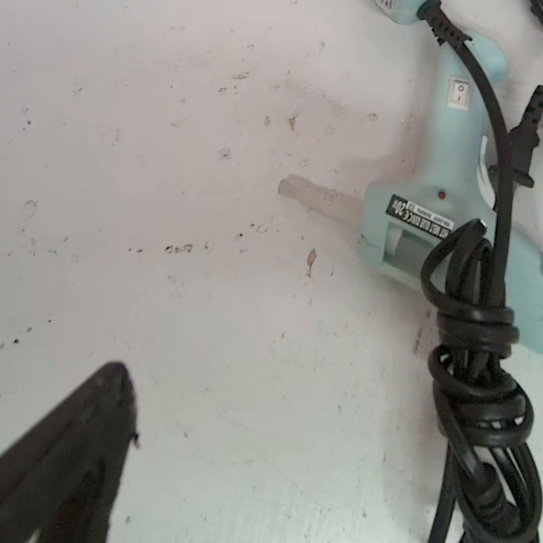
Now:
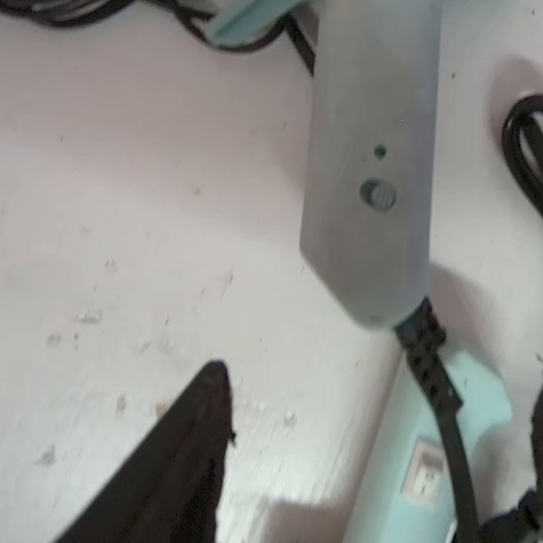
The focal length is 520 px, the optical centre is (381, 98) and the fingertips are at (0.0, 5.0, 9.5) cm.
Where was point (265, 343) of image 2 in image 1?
[350, 76]
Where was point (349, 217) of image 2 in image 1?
out of view
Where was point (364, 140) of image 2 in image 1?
out of view
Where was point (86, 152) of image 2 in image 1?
out of view
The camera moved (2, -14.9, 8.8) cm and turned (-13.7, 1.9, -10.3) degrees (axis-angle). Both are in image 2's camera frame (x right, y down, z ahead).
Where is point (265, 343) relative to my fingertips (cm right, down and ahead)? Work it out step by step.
In image 1: (350, 76)
Lens distortion: small
Corrected for the turn = (350, 76) rotated by (13.7, -1.9, 10.3) degrees = (347, -59)
Disparity in y = -59 - 343 = -402 px
Pixels from centre = -59 - 98 = -157 px
Depth = (focal length * move down - pixels from centre * move ahead) / disparity = (520 * (-14.9) - (-157) * 8.8) / (-402) = (-7748 - (-1381.6)) / (-402) = -6366.4 / (-402) = 15.8 cm
Right of the camera ≈ -3.5 cm
Down from the camera ≈ 7.0 cm
From the fingertips = (right, down, depth) - fingertips = (-3.5, 7.0, 15.8) - (0.0, 5.0, 9.5) = (-3.5, 2.0, 6.3) cm
Between the fingers? no
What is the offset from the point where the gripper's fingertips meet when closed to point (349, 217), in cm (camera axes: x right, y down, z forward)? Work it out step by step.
In image 1: out of view, so can't triangulate
Depth ≈ 13.5 cm
Right of the camera ≈ -0.8 cm
Down from the camera ≈ 2.9 cm
From the fingertips = (right, down, depth) - fingertips = (-0.8, 2.9, 13.5) - (0.0, 5.0, 9.5) = (-0.8, -2.1, 4.0) cm
Between the fingers? no
